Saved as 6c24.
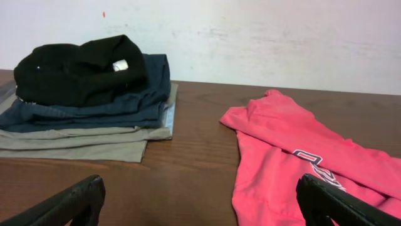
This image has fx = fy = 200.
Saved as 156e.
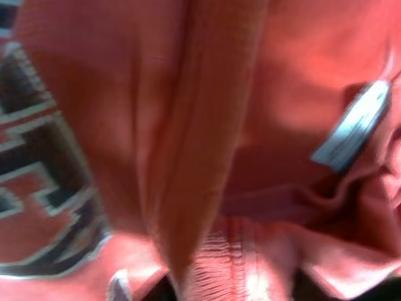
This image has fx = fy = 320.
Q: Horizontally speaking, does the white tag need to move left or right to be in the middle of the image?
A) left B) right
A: A
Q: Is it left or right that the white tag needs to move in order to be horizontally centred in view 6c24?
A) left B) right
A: B
